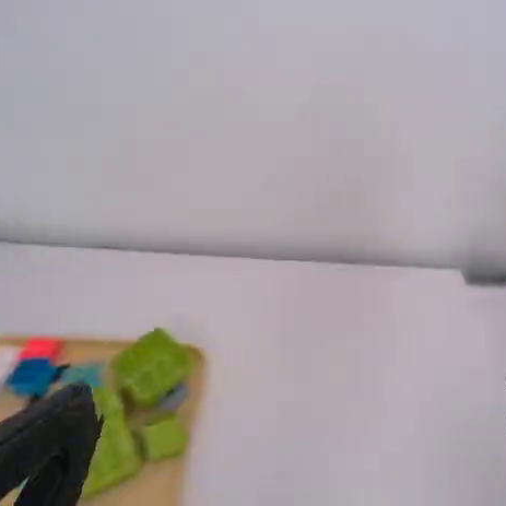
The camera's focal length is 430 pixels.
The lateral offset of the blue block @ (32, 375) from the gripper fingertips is 276 mm left.
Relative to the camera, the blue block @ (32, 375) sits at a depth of 429 mm.
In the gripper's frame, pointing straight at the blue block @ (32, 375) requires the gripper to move down.
